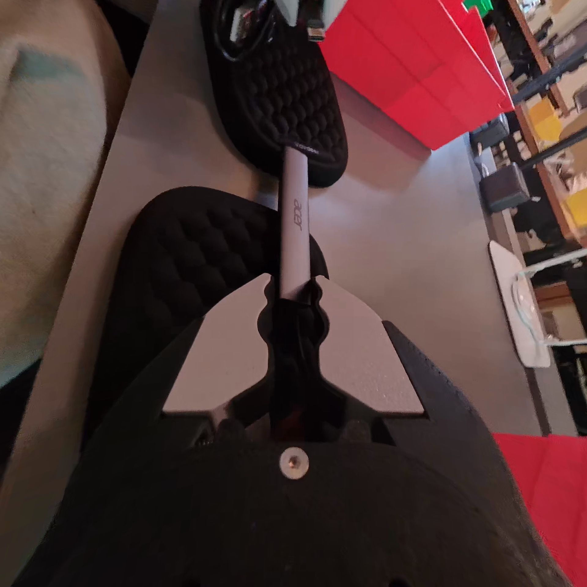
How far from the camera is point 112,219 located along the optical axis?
0.127 metres

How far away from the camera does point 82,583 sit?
1.43 inches

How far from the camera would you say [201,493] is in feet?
0.150

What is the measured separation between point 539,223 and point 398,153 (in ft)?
5.661

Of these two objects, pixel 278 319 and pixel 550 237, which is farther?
pixel 550 237

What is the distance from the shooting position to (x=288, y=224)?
0.156 metres

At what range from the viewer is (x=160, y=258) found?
0.388 ft

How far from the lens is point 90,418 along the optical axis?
0.315 feet

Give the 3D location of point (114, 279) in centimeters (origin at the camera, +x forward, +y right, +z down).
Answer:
(11.7, -8.5, -0.7)

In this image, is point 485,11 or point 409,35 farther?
point 485,11

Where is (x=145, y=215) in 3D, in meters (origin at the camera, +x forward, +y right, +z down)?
(0.124, -0.074, -0.039)

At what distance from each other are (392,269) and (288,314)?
0.526 ft

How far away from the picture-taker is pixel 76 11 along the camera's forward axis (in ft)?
0.427

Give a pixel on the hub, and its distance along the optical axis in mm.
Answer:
(295, 219), 159 mm

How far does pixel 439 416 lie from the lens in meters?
0.063

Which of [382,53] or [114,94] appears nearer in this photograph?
[114,94]
